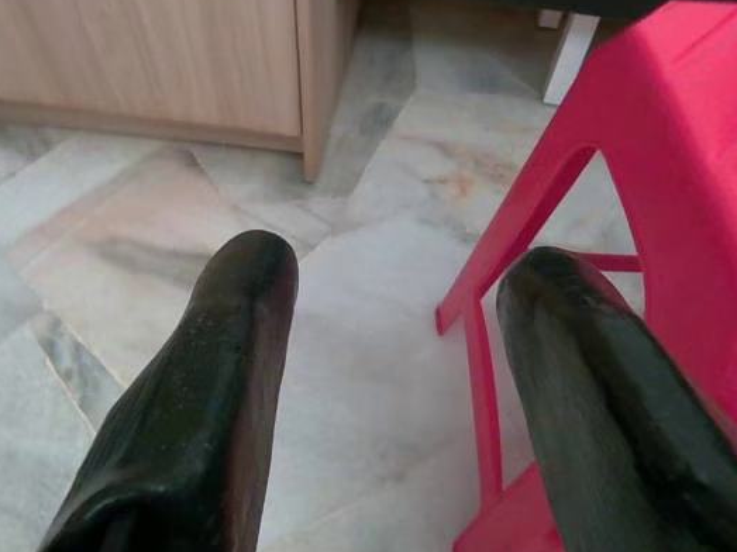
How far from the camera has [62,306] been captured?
726mm

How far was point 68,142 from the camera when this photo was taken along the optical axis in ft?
2.904

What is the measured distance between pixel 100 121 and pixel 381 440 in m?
0.617

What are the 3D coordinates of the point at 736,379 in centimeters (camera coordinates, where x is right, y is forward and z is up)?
(14.9, 23.6, -4.2)

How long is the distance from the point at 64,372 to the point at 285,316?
0.687 m

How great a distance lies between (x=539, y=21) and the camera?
44.65 inches

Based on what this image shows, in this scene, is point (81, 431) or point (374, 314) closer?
point (81, 431)

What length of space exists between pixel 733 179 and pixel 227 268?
0.832 feet

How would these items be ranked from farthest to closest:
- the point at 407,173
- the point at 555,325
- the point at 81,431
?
1. the point at 407,173
2. the point at 81,431
3. the point at 555,325

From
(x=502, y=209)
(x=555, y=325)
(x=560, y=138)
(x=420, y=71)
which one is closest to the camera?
(x=555, y=325)

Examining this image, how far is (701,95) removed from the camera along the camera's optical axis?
0.292 meters

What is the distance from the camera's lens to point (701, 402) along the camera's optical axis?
0.066 m

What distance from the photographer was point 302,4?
0.614m

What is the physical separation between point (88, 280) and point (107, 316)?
0.217 feet

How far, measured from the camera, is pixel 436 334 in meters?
0.727

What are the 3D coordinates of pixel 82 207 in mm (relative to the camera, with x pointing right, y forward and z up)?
(-415, 816, 99)

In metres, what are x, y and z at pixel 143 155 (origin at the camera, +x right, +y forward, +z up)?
(-0.352, 0.878, 0.189)

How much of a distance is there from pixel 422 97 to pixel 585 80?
628mm

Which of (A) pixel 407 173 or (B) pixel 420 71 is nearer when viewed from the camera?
(A) pixel 407 173

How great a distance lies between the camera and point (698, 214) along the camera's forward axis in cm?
26.1

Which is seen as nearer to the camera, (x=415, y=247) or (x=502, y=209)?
(x=502, y=209)

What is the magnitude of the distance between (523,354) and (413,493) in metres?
0.562

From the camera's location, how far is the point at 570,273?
90 mm
